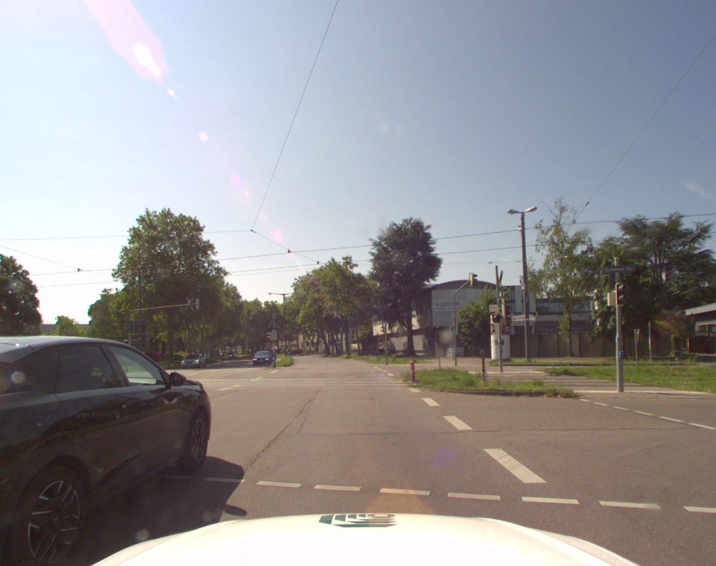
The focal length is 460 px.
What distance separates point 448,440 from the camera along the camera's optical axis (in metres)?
7.11

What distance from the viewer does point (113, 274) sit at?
54.6 m

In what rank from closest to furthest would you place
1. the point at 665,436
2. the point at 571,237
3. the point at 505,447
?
the point at 505,447
the point at 665,436
the point at 571,237

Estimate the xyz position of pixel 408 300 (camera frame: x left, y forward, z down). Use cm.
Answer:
(-678, 6244, 248)

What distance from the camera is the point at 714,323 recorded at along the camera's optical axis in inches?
1517

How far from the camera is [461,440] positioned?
709cm

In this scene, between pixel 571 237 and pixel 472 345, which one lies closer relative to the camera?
pixel 571 237

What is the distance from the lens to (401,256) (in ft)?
195

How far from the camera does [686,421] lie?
834cm

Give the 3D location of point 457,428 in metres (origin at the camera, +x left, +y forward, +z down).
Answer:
(-1.75, 7.96, 2.52)

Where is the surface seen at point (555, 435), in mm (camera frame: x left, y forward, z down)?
(-3167, 7243, 2417)

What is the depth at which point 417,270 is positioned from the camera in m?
58.2

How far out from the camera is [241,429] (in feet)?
27.4

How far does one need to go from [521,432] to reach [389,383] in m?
10.7

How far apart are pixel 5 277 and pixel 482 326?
2013 inches

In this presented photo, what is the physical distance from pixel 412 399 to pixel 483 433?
4.78m

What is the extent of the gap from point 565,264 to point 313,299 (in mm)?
35410

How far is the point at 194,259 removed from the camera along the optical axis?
60006 millimetres

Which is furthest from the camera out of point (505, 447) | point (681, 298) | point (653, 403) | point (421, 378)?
point (681, 298)

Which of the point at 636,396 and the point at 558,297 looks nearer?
the point at 636,396

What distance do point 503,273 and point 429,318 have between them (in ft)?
127

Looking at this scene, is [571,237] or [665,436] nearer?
[665,436]

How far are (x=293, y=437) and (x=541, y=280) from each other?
37.3 meters
